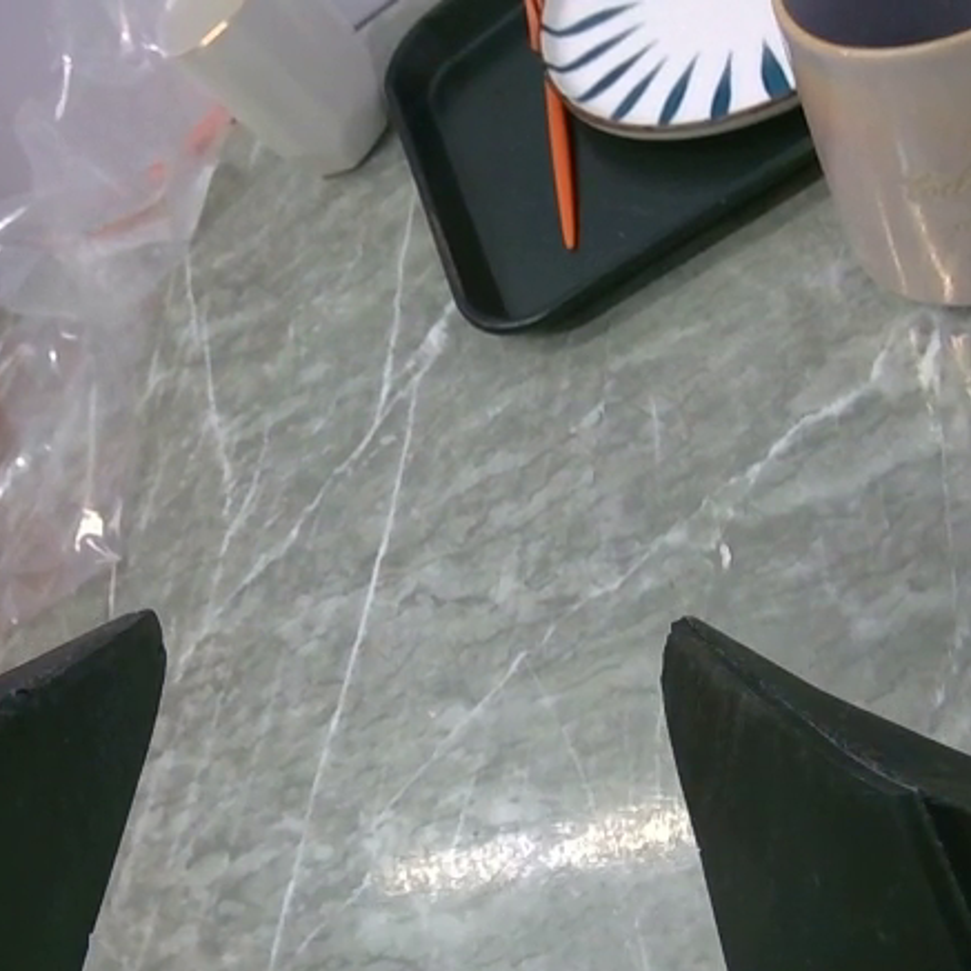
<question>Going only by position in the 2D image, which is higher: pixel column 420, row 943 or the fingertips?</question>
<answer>the fingertips</answer>
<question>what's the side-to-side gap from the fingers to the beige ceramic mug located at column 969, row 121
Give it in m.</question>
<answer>0.136 m right</answer>
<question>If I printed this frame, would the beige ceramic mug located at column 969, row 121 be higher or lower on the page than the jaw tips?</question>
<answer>higher</answer>
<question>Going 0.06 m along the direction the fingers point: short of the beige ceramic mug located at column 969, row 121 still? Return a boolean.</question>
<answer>true</answer>
